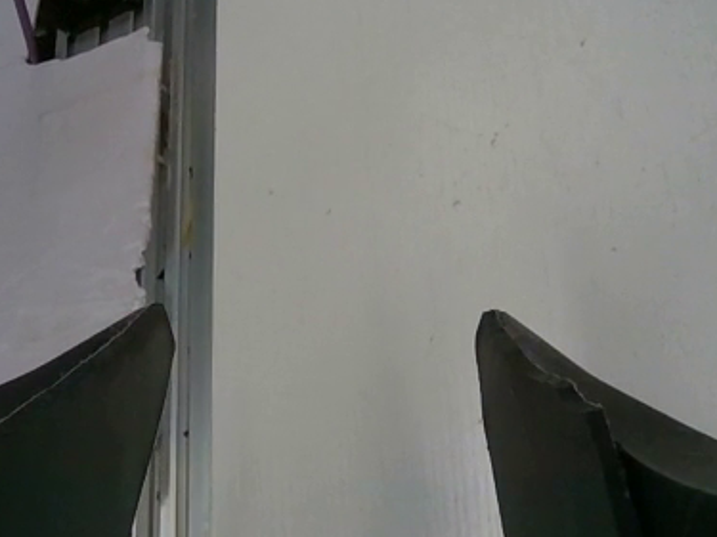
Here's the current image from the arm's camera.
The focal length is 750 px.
1. For pixel (16, 268) and pixel (159, 396), how much farther from the camera is the first?
A: 65.2 centimetres
B: 31.6 centimetres
B
2. Say which is nearer to the lens: pixel (278, 73) or pixel (639, 423).
A: pixel (278, 73)
B: pixel (639, 423)
B
3. How much more depth does pixel (188, 65) have than pixel (389, 205)?
A: 5.5 centimetres
B: 17.7 centimetres
C: 9.8 centimetres
C
